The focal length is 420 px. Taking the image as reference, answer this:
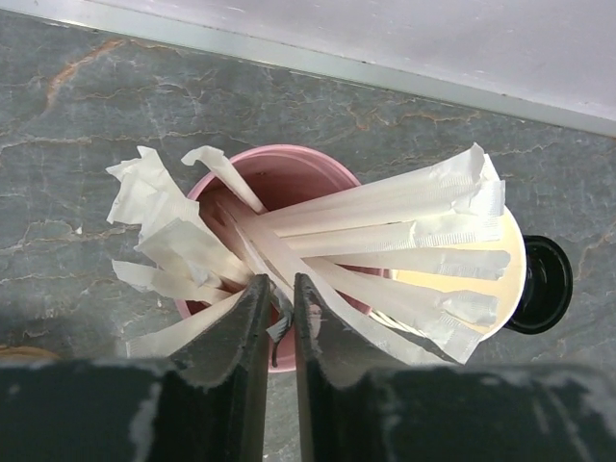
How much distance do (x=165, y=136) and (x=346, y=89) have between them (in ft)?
0.558

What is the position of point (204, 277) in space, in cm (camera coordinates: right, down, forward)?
(-3.8, 1.7, 15.0)

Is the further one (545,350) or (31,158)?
(545,350)

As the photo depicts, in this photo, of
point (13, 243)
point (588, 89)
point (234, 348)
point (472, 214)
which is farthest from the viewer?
point (588, 89)

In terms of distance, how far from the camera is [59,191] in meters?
0.292

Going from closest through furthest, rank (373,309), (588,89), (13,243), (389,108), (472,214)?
1. (472,214)
2. (373,309)
3. (13,243)
4. (389,108)
5. (588,89)

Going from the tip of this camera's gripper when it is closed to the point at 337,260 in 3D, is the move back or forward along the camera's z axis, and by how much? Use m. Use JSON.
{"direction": "forward", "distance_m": 0.053}

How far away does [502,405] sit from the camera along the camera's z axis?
0.032 metres

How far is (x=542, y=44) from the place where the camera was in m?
0.378

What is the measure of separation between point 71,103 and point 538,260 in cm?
42.6

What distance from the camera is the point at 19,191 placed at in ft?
0.928

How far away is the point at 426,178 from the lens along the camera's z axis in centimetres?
17.9

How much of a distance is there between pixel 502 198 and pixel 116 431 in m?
0.169

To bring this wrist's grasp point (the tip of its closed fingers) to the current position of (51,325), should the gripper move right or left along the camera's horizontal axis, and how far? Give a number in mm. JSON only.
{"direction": "left", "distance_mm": 174}

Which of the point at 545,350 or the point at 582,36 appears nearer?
the point at 582,36

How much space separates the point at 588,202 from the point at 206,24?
46.5 cm

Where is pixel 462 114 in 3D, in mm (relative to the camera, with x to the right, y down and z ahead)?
(159, -121, 437)

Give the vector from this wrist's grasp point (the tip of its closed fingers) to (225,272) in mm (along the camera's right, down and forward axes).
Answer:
(-23, -3, 12)

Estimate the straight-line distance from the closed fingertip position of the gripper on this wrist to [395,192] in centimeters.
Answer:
6.9

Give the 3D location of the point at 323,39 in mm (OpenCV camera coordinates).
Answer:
(14, -170, 372)

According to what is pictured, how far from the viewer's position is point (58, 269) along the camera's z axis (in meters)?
0.290

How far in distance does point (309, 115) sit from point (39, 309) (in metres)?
0.264

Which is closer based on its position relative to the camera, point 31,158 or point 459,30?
point 31,158

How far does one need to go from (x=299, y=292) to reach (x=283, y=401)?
0.258 metres

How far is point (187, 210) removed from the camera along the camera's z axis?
0.433 ft

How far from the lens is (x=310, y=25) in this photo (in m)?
0.351

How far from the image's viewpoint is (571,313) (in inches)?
19.02
